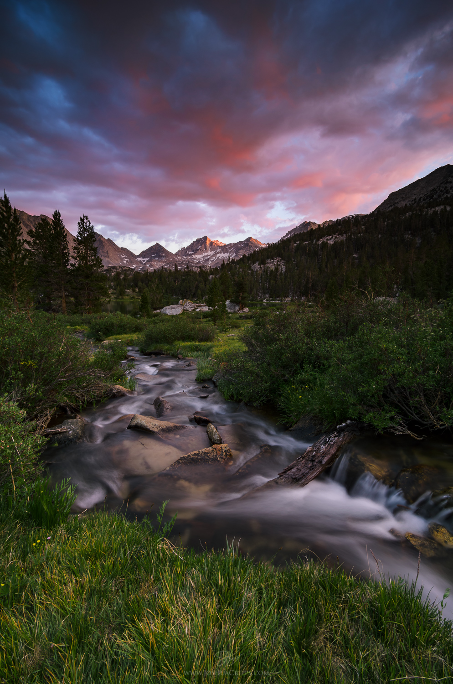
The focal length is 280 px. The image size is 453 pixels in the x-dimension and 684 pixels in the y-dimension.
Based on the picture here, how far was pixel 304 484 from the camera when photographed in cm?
586

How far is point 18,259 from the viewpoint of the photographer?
122ft

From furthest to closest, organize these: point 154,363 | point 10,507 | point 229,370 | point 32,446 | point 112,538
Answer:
point 154,363
point 229,370
point 32,446
point 10,507
point 112,538

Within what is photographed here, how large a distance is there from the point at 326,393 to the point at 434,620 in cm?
549

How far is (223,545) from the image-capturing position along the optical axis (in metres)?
4.24

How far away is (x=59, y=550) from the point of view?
2652mm

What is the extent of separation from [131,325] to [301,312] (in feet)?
82.4

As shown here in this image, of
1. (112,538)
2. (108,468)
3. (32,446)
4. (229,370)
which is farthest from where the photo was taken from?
(229,370)

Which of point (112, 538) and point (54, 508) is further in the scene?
point (54, 508)

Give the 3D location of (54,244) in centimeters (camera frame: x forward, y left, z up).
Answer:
(4666, 2860, 1618)

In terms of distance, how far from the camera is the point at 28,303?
75.9ft

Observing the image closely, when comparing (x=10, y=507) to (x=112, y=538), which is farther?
(x=10, y=507)

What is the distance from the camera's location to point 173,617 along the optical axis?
1.92m

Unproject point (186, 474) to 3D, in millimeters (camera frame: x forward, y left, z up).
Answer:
(6387, 908, -3003)

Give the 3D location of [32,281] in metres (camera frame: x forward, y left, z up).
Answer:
(44.56, 30.79, 9.66)

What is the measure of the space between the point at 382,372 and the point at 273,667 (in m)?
5.73

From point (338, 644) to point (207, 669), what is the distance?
0.99 metres

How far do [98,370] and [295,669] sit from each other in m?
9.77

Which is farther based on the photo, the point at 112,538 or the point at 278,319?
the point at 278,319

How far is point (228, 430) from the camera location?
8789 millimetres

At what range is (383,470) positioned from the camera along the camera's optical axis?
552 centimetres

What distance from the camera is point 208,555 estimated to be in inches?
123

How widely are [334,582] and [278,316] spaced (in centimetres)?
1023
